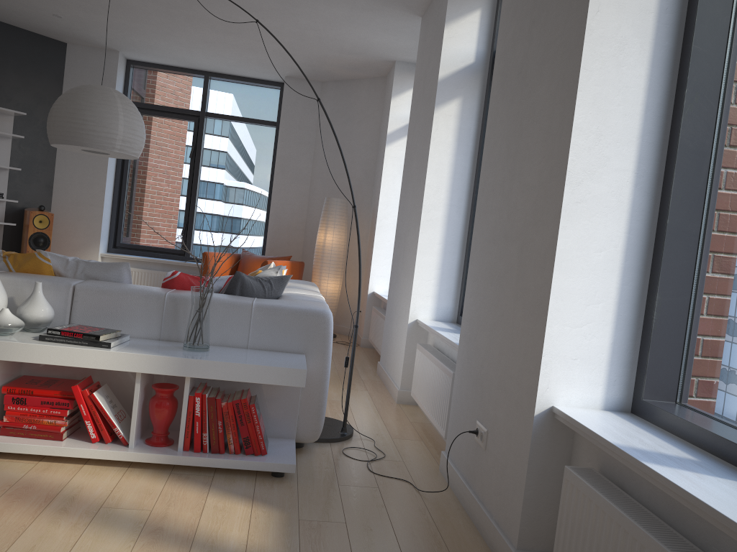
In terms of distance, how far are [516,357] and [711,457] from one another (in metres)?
0.76

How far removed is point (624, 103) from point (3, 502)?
101 inches

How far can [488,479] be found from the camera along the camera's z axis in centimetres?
250

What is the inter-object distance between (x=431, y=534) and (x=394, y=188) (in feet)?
15.2

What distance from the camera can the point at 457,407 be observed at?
303 centimetres

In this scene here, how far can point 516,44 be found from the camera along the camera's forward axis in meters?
2.76

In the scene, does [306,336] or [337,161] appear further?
[337,161]

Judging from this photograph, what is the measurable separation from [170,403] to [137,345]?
30 cm

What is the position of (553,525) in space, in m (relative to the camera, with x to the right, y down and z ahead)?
(0.63, 0.85, 2.17)

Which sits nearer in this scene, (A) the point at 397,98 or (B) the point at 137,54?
(A) the point at 397,98

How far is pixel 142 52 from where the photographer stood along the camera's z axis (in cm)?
748

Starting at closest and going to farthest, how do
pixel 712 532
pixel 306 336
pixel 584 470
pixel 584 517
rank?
pixel 712 532, pixel 584 517, pixel 584 470, pixel 306 336

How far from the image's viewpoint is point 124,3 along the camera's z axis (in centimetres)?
582

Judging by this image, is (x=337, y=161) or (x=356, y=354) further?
(x=337, y=161)

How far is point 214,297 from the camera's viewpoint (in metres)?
3.09

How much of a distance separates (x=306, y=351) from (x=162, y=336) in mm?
685

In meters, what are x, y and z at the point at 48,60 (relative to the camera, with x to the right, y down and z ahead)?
(-3.66, -2.48, 7.31)

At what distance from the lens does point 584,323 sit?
2.14 metres

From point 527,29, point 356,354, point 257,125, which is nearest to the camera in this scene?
point 527,29

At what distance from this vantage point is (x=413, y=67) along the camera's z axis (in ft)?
21.7

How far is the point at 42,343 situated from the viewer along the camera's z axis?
2.65m

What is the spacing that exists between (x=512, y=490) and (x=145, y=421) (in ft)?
5.51

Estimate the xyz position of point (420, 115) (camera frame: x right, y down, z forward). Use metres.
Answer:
(0.40, -1.22, 4.84)
